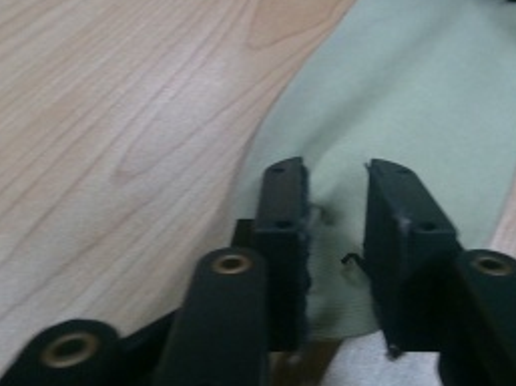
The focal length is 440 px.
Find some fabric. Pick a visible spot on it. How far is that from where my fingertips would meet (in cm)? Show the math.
Where the fingertips would meet: at (332, 212), depth ~ 11.4 cm
Fabric: at (418, 89), depth ~ 13.2 cm
Forward = object depth - fingertip depth = 13.2 - 11.4 = 1.8 cm
Right of the fingertips ~ 2.8 cm
Down from the fingertips ~ -3.6 cm
Distance = sqrt(forward**2 + right**2 + down**2) = sqrt(1.8**2 + 2.8**2 + (-3.6)**2) = 4.9 cm
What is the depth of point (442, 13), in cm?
16.0
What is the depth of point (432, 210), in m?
0.078
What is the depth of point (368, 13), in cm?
15.2
